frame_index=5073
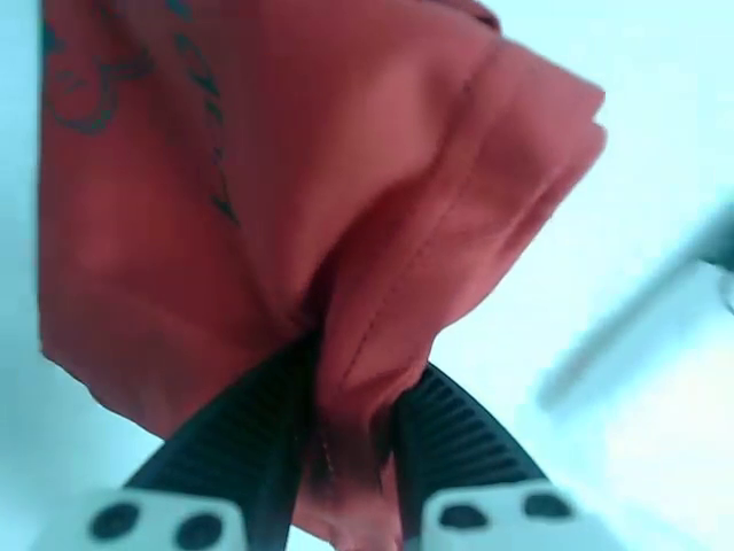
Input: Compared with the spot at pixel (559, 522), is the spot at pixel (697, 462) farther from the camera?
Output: yes
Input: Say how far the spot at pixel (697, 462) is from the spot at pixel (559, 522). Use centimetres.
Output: 18.3
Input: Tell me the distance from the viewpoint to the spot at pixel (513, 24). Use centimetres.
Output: 16.4
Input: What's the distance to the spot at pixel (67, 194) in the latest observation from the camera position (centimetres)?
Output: 17.8
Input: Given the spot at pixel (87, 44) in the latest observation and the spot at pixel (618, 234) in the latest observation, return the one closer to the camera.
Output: spot at pixel (87, 44) in the latest observation
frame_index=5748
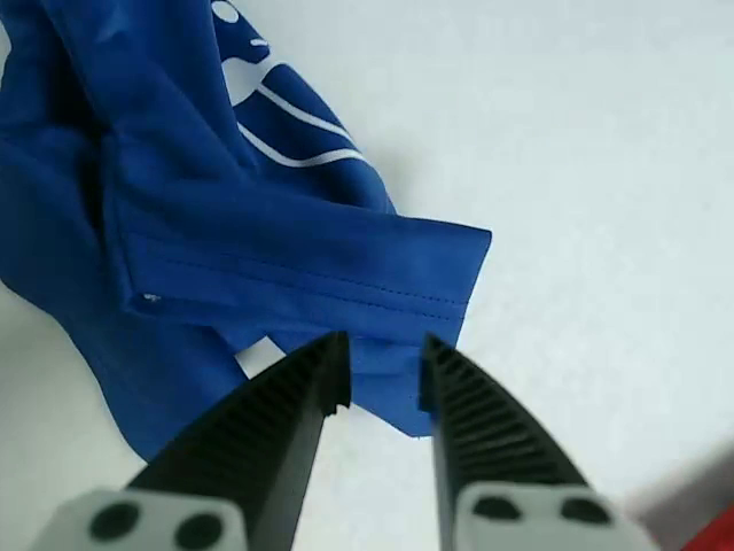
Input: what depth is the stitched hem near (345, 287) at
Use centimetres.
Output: 17.0
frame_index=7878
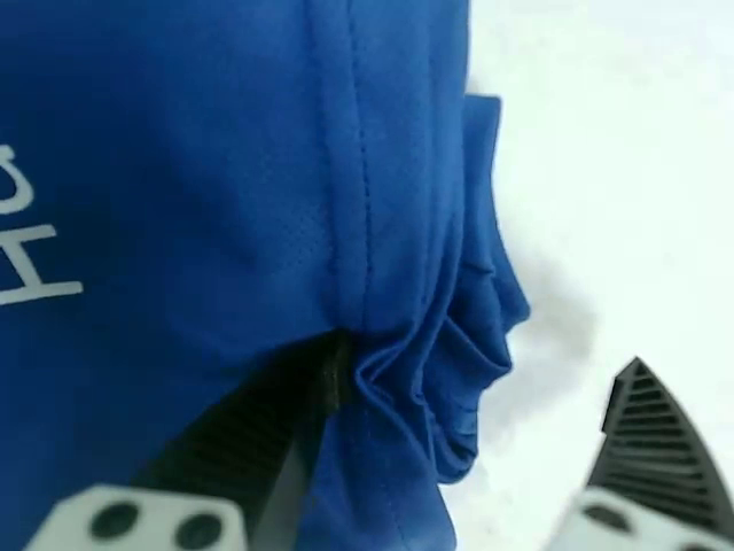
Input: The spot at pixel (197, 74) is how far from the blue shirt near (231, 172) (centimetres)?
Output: 1.7
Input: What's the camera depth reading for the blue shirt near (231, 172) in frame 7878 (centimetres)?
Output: 9.2
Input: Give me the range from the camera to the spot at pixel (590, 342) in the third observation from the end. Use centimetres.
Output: 20.7
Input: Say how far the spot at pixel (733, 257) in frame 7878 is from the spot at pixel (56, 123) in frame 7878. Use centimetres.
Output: 12.6
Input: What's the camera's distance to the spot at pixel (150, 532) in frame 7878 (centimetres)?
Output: 7.0
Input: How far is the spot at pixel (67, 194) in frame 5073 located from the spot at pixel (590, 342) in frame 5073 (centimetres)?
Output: 20.0
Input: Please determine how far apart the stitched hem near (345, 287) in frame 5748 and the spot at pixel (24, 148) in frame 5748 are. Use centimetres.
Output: 12.3
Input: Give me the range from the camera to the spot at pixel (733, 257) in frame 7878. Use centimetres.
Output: 10.1
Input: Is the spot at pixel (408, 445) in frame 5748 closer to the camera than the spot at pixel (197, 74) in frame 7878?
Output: no
